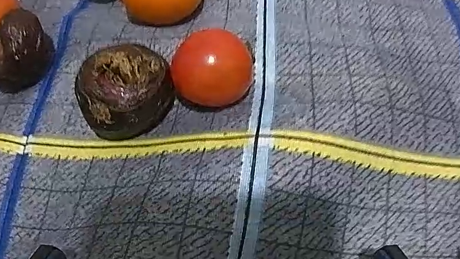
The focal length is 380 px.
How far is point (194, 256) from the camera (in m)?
0.126
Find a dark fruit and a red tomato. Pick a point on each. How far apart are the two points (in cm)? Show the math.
Dark fruit: pixel (122, 86), depth ≈ 13.9 cm
Red tomato: pixel (212, 66), depth ≈ 13.6 cm
Difference across the image ≈ 3.4 cm
Depth difference = 13.9 − 13.6 = 0.3 cm
Total distance = √(difference across the image² + depth difference²) = √(3.4² + 0.3²) = 3.4 cm
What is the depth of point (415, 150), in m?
0.136
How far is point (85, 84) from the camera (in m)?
0.141
